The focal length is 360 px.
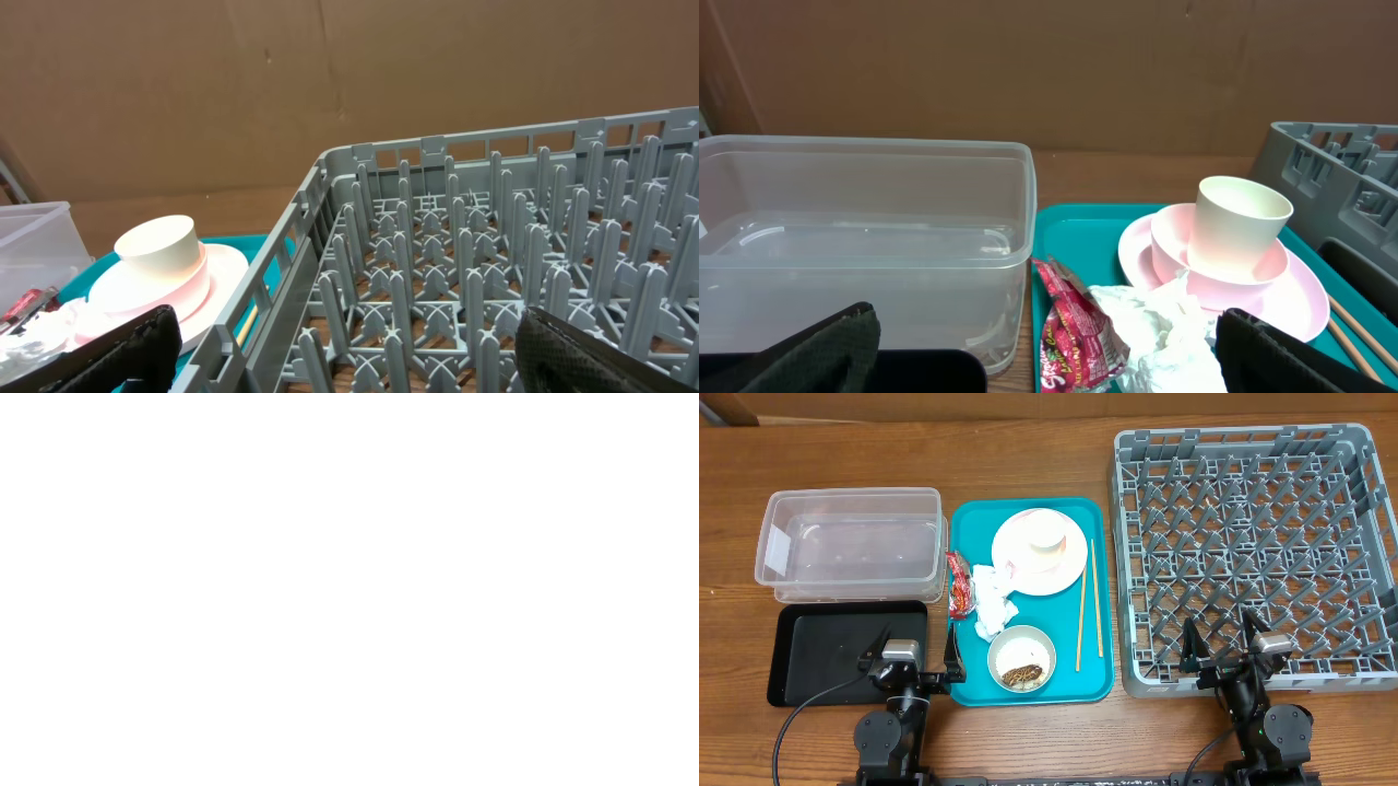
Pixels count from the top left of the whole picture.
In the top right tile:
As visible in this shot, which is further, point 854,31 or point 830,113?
point 830,113

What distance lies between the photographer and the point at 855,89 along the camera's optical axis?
565 mm

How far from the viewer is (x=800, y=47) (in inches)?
20.93

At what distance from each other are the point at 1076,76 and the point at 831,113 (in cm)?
40.8

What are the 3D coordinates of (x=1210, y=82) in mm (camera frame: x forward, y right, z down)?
(570, 260, -186)

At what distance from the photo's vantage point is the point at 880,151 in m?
0.38

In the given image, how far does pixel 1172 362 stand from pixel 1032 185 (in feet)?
0.52

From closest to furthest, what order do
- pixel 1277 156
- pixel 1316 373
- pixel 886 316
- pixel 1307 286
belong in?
pixel 1316 373 → pixel 886 316 → pixel 1307 286 → pixel 1277 156

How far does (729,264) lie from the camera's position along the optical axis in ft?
0.70

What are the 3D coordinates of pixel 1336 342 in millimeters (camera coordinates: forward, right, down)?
(292, 238, 121)

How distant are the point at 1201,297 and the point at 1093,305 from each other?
0.10 metres

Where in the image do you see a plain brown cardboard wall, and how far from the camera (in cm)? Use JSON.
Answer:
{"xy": [1026, 66], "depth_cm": 55.1}

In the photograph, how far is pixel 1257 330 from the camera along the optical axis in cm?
8.0

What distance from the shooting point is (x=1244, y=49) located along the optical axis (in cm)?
54.5

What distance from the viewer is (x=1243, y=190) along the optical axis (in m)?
0.33

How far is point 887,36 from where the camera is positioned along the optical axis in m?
0.53

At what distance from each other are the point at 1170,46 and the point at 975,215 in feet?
1.29

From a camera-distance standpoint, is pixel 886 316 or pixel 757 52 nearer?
pixel 886 316
